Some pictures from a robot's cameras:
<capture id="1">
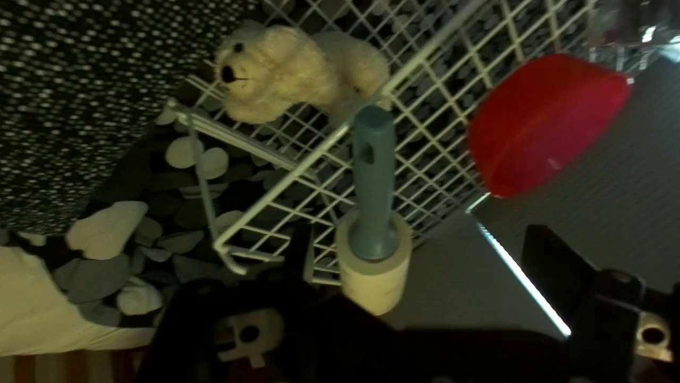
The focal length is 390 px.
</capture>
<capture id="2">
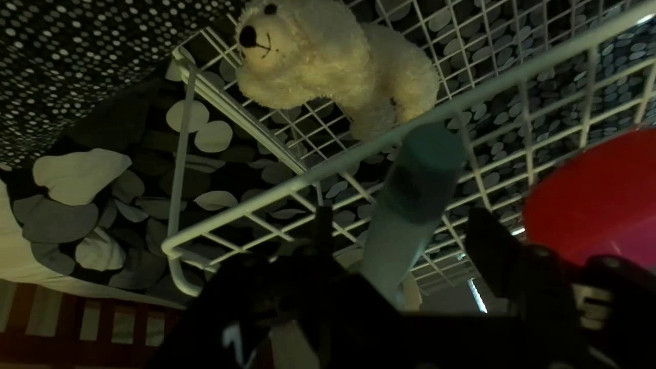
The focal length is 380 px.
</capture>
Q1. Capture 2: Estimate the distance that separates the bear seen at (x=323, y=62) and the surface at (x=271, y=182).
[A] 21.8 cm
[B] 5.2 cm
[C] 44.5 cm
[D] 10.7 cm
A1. [C]

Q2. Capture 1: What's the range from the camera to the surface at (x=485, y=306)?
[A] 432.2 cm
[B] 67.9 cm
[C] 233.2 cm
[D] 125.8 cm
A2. [D]

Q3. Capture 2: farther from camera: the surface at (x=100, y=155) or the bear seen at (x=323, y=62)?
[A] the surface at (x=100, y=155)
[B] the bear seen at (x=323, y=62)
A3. [A]

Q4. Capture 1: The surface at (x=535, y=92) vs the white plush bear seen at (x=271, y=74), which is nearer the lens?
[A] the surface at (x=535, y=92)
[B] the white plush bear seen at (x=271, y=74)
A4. [A]

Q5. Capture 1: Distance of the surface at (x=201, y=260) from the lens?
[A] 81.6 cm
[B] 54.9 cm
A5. [A]

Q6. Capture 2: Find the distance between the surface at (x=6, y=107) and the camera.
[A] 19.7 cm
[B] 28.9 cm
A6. [B]

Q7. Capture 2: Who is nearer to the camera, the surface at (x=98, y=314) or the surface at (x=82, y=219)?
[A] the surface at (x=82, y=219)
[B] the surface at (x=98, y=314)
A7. [A]

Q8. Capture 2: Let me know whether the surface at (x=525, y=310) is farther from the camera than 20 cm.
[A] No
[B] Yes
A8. [A]

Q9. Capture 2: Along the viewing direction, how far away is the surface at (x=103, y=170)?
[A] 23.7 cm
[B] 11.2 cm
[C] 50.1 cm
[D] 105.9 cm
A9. [C]

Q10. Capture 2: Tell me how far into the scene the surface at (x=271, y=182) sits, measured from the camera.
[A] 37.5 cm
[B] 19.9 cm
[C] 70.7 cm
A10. [C]

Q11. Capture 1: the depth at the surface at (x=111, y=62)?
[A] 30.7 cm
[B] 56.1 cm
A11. [A]

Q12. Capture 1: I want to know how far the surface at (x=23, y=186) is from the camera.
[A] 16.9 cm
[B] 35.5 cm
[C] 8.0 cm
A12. [B]

